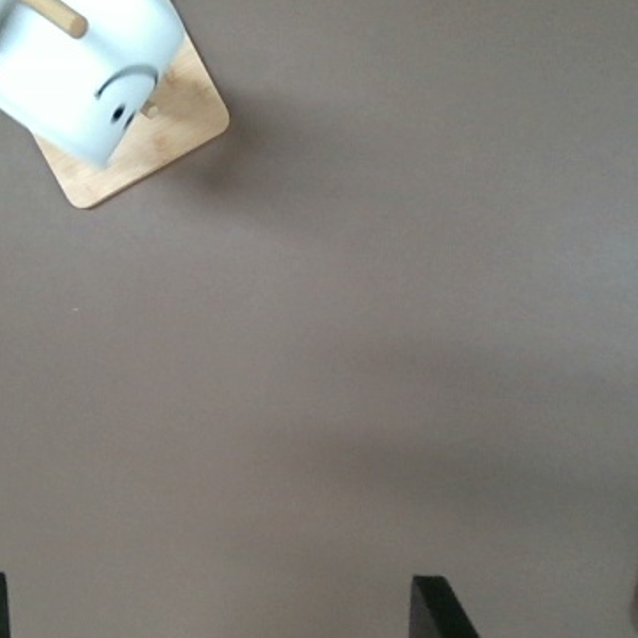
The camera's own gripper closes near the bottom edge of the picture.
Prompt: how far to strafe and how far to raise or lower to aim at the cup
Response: Correction is 7.6 cm to the left and 17.4 cm up.

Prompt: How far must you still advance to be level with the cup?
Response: About 17.8 cm.

